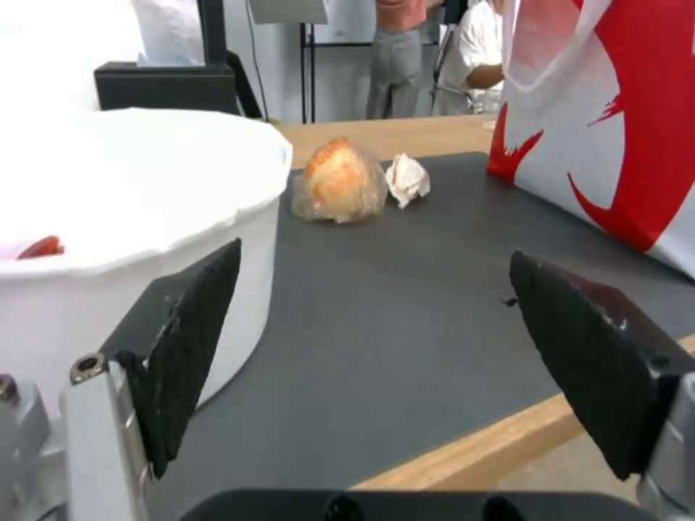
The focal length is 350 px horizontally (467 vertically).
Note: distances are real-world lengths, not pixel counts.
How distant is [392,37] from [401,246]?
205.9cm

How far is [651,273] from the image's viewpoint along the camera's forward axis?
0.323 meters

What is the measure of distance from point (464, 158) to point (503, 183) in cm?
10.5

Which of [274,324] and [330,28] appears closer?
[274,324]

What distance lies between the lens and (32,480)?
71 millimetres

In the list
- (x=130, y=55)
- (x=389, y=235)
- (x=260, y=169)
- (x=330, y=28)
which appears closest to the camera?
(x=260, y=169)

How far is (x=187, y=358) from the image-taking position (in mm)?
92

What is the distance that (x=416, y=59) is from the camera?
2185mm

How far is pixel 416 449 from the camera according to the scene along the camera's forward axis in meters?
0.186

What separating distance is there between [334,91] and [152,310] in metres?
3.042

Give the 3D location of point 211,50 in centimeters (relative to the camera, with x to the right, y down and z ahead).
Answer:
(-29.8, -34.6, 77.5)

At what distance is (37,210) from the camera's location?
0.258m

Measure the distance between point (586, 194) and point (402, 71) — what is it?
6.531 feet

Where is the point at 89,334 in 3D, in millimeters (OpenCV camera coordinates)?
(-104, 23, 142)

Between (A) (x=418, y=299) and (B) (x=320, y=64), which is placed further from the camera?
(B) (x=320, y=64)

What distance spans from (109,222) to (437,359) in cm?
27.3

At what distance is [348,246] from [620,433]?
276 mm

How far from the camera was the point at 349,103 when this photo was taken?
3020 mm

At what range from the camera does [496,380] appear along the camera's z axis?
22.3cm

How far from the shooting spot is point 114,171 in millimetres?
292

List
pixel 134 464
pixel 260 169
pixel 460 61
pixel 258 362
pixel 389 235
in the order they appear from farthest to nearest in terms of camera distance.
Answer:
1. pixel 460 61
2. pixel 389 235
3. pixel 260 169
4. pixel 258 362
5. pixel 134 464

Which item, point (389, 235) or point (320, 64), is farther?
point (320, 64)

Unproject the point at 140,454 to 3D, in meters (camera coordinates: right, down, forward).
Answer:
(-0.044, 0.031, 0.075)
